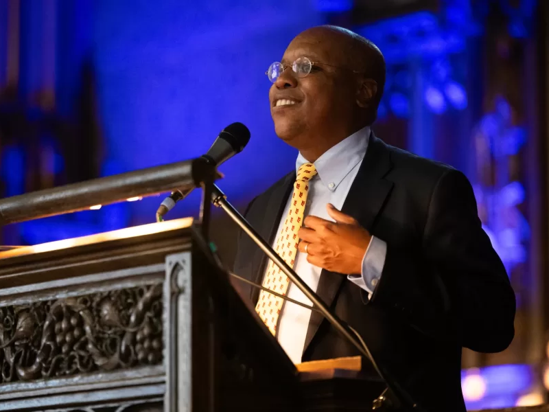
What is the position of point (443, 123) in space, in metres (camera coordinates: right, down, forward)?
(0.74, -0.36, 7.06)

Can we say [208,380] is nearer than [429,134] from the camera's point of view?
Yes

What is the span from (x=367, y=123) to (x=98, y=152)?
16.9 ft

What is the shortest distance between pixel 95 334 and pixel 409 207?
1377 millimetres

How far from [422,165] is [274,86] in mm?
583

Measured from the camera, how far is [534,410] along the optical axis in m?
5.05

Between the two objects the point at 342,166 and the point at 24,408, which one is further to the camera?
the point at 342,166

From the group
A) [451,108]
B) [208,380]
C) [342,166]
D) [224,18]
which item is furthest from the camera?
[224,18]

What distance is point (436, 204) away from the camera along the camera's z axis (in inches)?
149

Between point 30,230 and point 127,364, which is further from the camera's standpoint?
point 30,230

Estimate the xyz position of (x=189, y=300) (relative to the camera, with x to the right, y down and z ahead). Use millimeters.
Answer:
(-130, 144, 2441)

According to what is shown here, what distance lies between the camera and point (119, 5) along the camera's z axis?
9866 mm

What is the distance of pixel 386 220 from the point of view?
12.7 ft

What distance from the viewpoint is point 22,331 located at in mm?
2814

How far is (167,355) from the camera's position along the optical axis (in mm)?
2451

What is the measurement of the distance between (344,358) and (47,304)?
23.8 inches

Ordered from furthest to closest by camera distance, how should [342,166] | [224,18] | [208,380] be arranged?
[224,18] → [342,166] → [208,380]

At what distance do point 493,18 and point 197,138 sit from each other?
8.09ft

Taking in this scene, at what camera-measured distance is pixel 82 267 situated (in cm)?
271

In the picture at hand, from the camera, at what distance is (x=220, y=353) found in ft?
8.30

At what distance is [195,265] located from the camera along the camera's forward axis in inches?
97.6

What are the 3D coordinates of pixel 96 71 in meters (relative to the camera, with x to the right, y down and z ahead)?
(-1.09, -0.83, 9.81)

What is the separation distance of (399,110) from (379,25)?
51cm
